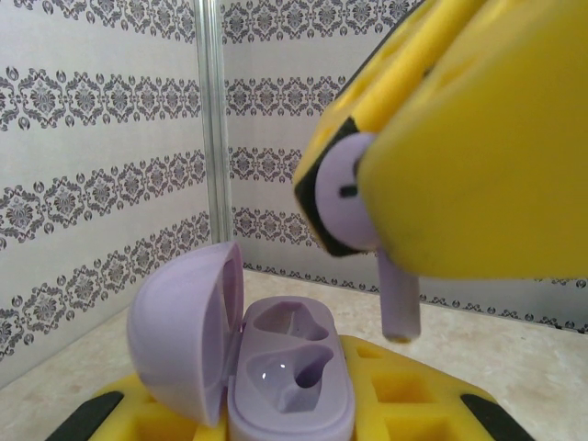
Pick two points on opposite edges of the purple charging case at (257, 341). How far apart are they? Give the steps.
Actual span: about 3.9 cm
Edges: (129, 341), (340, 341)
Apparent span = 340 - 129 = 211 px
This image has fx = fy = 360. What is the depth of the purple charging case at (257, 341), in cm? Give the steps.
Depth = focal length * actual span / apparent span = 360 * 3.9 / 211 = 6.7 cm
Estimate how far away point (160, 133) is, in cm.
63.9
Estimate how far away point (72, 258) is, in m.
0.510
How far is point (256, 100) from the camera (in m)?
0.713
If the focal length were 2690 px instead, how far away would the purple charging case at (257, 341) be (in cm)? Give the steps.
Depth = focal length * actual span / apparent span = 2690 * 3.9 / 211 = 49.7 cm
